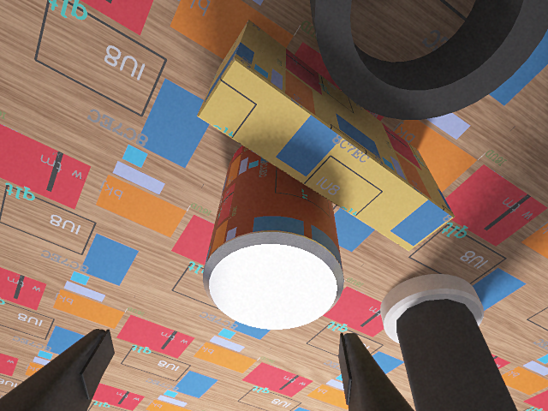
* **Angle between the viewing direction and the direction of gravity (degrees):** 37 deg
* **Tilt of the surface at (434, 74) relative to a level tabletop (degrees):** 90 deg
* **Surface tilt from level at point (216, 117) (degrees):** 0 deg
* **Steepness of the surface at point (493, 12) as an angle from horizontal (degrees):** 90 deg
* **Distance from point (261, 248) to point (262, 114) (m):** 0.06 m
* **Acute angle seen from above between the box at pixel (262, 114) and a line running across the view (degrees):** 36 deg
